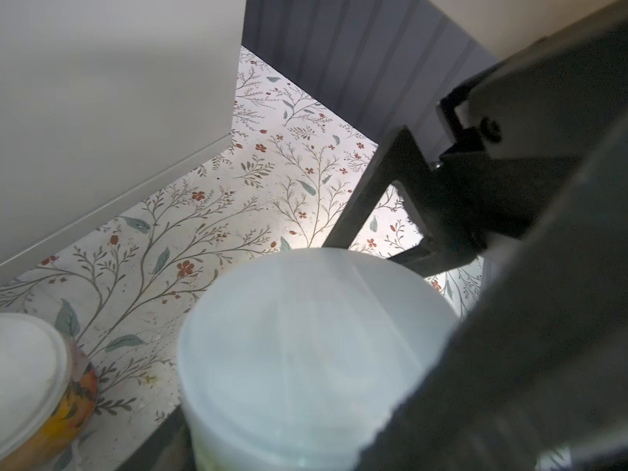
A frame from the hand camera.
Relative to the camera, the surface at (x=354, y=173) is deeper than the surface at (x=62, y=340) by 0.296 meters.
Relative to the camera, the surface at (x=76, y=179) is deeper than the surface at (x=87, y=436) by 0.031 meters.
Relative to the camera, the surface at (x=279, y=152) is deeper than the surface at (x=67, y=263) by 0.177 meters.
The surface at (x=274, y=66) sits 0.625 meters from the camera.
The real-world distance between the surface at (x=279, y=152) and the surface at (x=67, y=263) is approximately 0.276 meters.
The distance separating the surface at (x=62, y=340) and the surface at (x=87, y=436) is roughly 0.080 meters.
